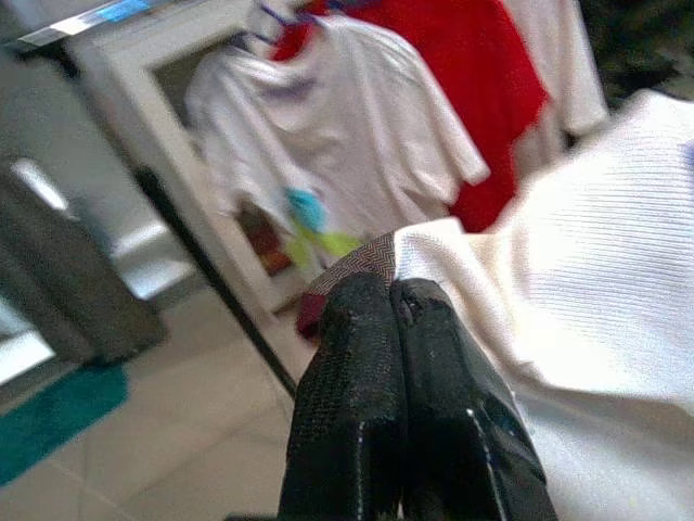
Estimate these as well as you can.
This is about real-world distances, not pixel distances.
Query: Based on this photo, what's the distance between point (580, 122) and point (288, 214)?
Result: about 19.1 inches
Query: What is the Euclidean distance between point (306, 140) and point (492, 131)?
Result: about 10.6 inches
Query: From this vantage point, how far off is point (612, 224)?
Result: about 4.0 inches
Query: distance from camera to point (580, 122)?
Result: about 27.1 inches
